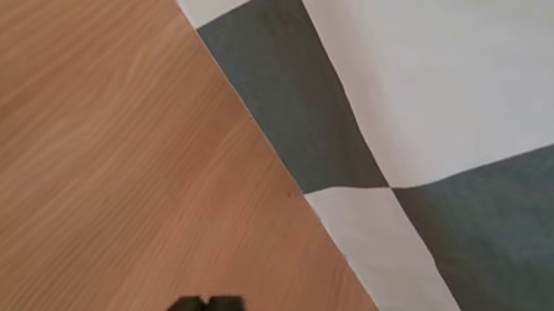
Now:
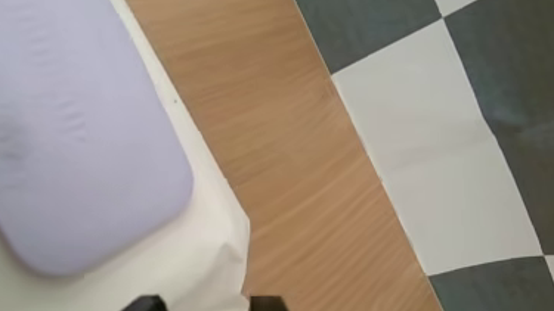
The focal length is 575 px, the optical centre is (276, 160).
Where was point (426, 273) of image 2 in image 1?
[193, 25]
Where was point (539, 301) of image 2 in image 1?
[295, 28]
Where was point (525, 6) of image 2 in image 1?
out of view
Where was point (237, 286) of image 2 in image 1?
out of view
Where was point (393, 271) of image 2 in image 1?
[156, 23]
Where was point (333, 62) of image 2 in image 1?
out of view
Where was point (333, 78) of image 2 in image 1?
out of view
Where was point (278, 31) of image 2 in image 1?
out of view
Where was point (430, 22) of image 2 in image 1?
out of view
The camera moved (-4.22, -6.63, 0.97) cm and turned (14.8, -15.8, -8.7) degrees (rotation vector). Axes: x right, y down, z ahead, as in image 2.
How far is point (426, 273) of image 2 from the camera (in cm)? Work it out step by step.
In image 1: (193, 25)
Lens distortion: small
Without the rotation = (193, 25) rotated by (-14.8, 15.8, 8.7) degrees = (363, 178)
Parallax in y = 178 - 273 = -95 px
Pixels from centre = 178 - 160 = 18 px
Depth = (focal length * move down - pixels from centre * move ahead) / parallax = (575 * (-6.63) - 18 * 0.97) / (-95) = (-3812.25 - 17.46) / (-95) = -3829.71 / (-95) = 40.3 cm
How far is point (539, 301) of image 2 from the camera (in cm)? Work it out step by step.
In image 1: (295, 28)
Lens distortion: small
Without the rotation = (295, 28) rotated by (-14.8, 15.8, 8.7) degrees = (466, 193)
Parallax in y = 193 - 301 = -108 px
Pixels from centre = 193 - 160 = 33 px
Depth = (focal length * move down - pixels from centre * move ahead) / parallax = (575 * (-6.63) - 33 * 0.97) / (-108) = (-3812.25 - 32.01) / (-108) = -3844.26 / (-108) = 35.6 cm
